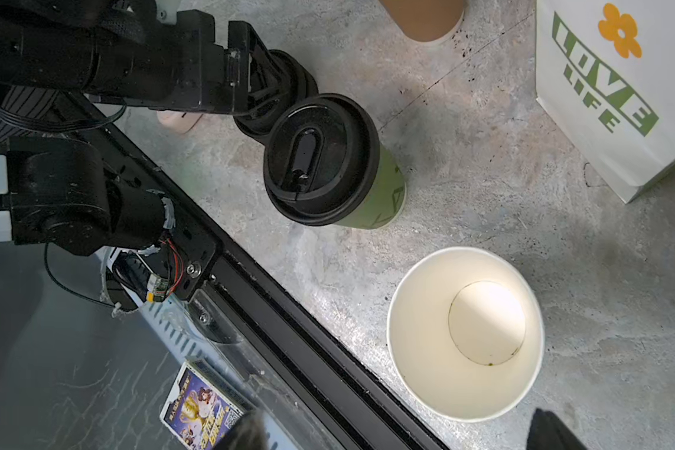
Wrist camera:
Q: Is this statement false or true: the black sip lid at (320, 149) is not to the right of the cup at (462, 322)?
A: true
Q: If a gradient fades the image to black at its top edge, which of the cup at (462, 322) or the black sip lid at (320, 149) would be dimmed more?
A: the black sip lid
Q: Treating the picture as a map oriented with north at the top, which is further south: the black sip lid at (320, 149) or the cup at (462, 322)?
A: the cup
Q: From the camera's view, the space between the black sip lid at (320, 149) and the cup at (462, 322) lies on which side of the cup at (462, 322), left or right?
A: left
